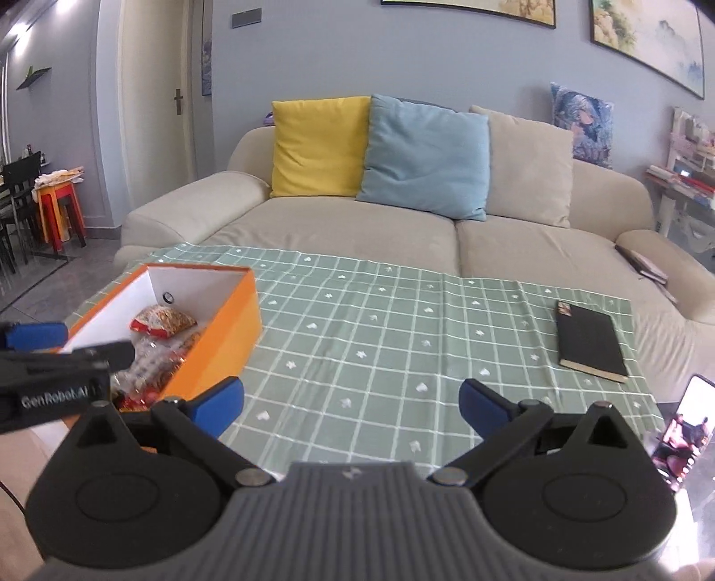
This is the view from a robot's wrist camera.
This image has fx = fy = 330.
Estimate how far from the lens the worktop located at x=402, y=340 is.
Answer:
0.537 m
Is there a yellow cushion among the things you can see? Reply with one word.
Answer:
Yes
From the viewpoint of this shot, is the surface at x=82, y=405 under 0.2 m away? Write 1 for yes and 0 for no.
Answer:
1
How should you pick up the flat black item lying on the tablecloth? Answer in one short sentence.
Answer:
Grip it gently by opposite edges and lift it slowly so the cloth isn't dragged along.
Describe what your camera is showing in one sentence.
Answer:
A gripper is held over a table with a green checked cloth, where an open box of packaged items and a flat black object sit, with a beige sofa and colourful cushions behind.
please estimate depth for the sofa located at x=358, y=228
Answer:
0.922 m
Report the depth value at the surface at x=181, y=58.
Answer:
2.112 m
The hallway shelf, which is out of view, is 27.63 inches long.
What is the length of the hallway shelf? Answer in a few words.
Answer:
27.63 inches
